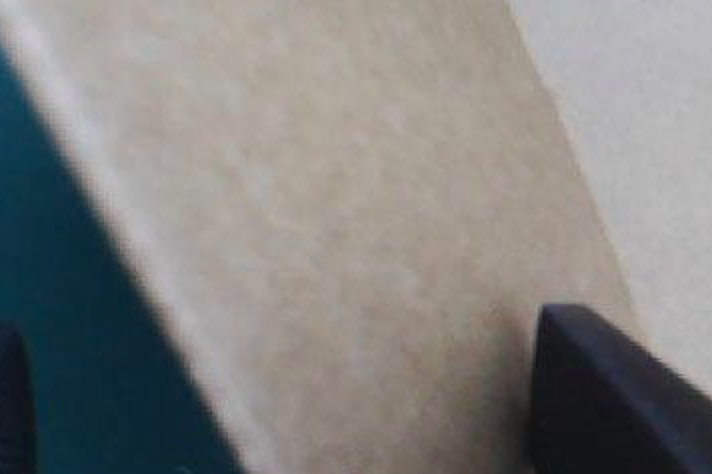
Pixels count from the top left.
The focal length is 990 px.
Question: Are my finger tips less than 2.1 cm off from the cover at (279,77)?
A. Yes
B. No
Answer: B

